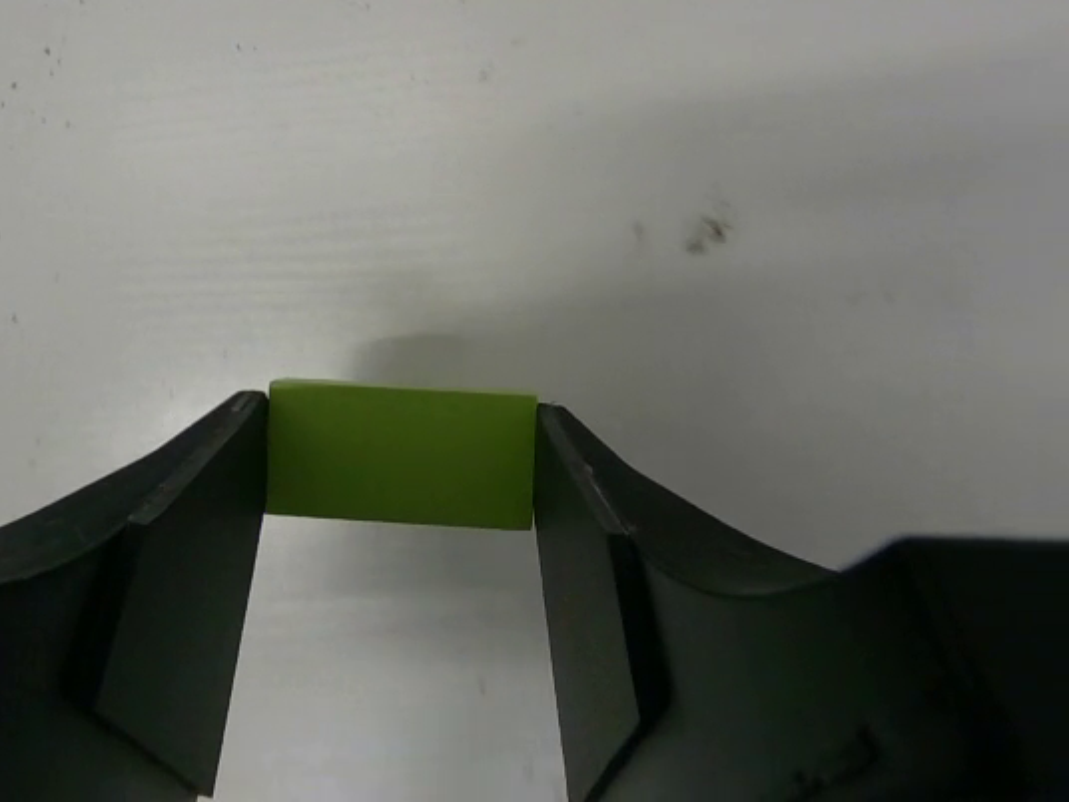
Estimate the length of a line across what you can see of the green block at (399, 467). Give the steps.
True size ≈ 2.4 cm
Edges: (396, 522), (404, 390)
Size in the image = √((404 - 396)² + (522 - 390)²) = 132 px
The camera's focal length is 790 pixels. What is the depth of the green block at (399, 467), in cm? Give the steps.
Depth = focal length × true size / size in the image = 790 × 2.4 / 132 = 14.4 cm
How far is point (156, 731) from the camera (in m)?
0.089
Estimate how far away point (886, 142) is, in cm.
17.6
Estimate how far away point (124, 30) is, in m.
0.199
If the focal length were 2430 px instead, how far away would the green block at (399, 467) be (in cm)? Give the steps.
Depth = focal length × true size / size in the image = 2430 × 2.4 / 132 = 44.2 cm
